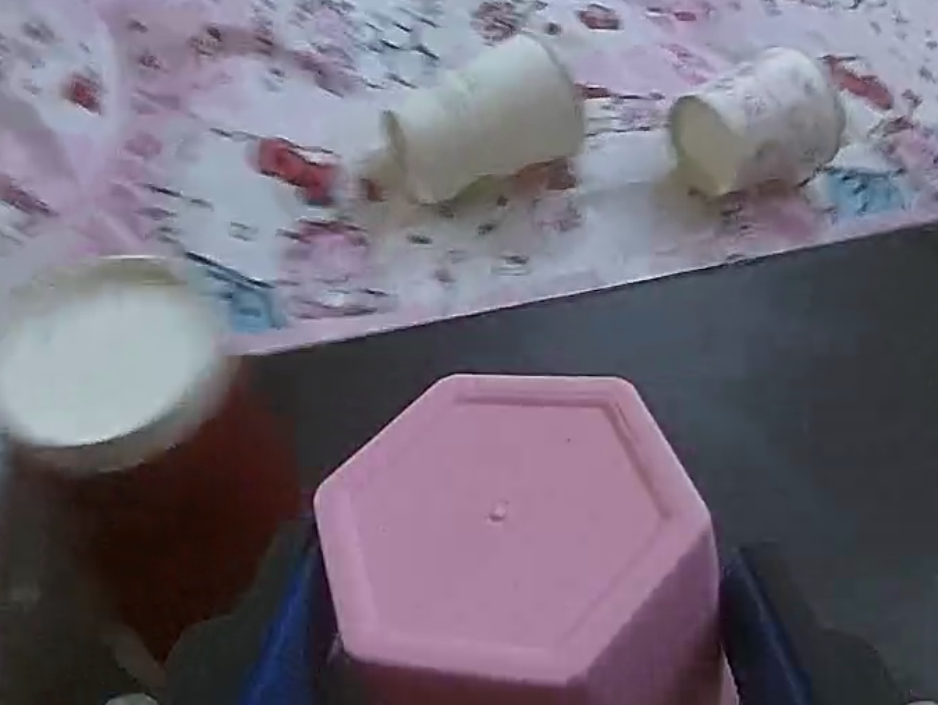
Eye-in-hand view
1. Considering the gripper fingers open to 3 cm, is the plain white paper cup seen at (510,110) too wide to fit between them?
Yes.
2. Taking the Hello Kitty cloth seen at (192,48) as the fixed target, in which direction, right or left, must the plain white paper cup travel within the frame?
left
